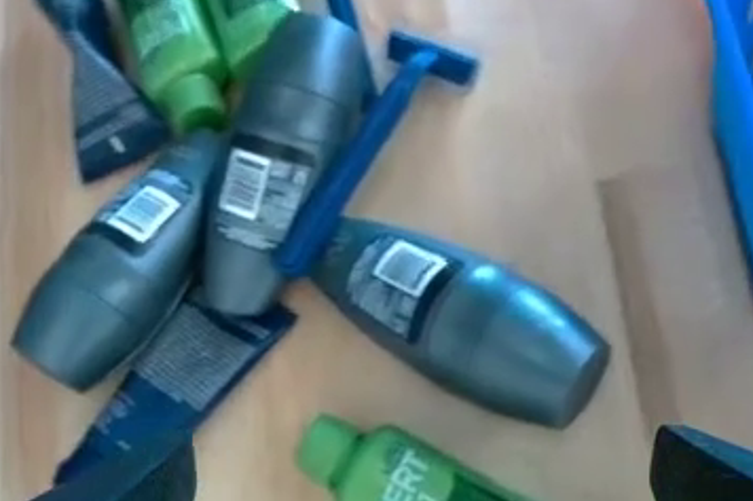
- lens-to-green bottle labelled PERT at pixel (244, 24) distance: 273 millimetres
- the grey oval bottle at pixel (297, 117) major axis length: 113 millimetres
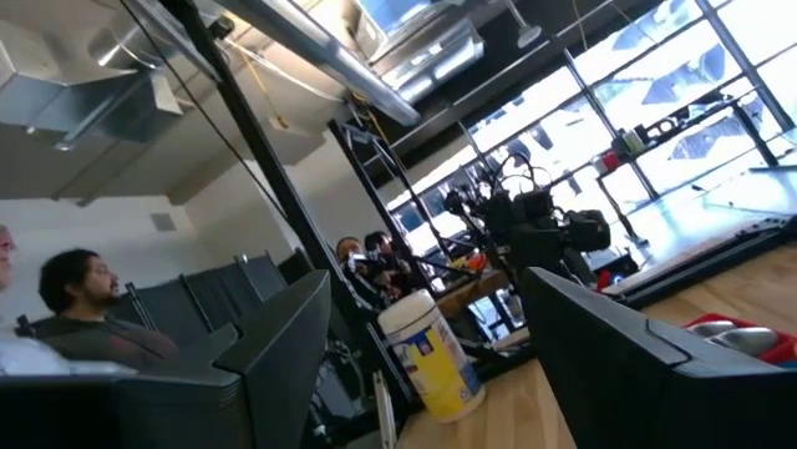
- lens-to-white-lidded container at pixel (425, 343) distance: 686 millimetres
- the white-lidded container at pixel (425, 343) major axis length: 217 millimetres
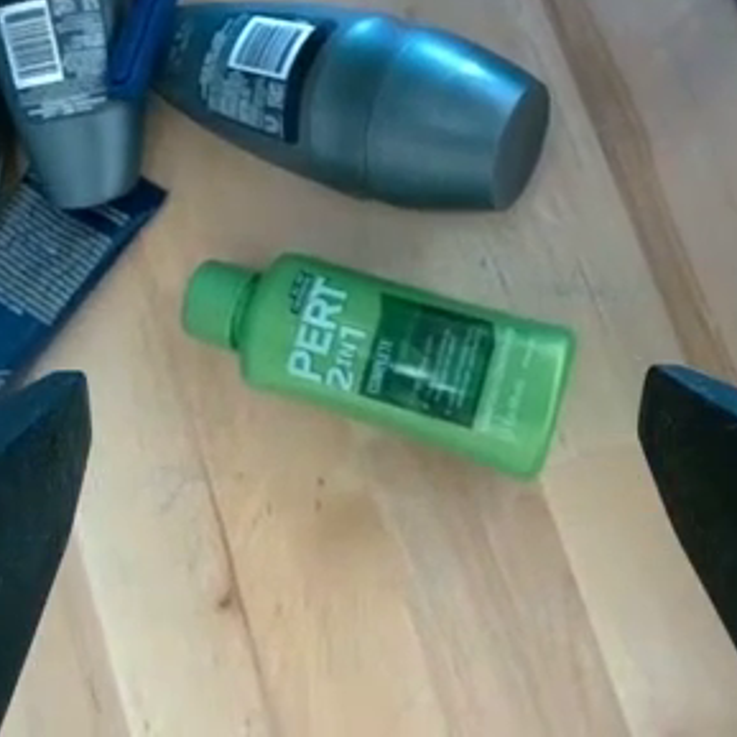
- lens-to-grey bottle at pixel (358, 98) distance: 194 millimetres
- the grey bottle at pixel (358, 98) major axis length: 104 millimetres
